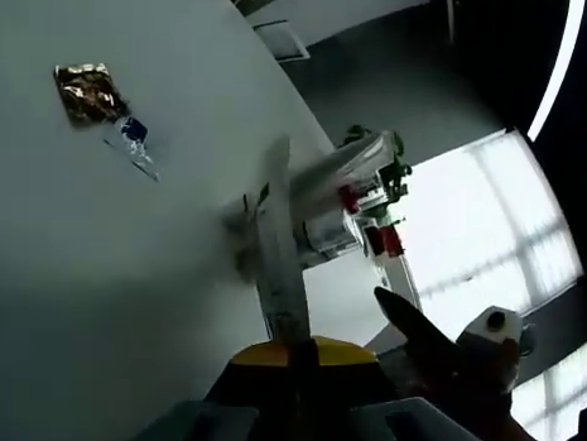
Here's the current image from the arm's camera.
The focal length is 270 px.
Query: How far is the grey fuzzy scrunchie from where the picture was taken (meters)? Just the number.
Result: not visible
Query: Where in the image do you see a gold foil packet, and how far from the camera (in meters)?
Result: (88, 91), 0.152 m
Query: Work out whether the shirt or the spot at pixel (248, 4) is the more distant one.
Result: no shirt in this image
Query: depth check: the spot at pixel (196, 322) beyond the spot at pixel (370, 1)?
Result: no
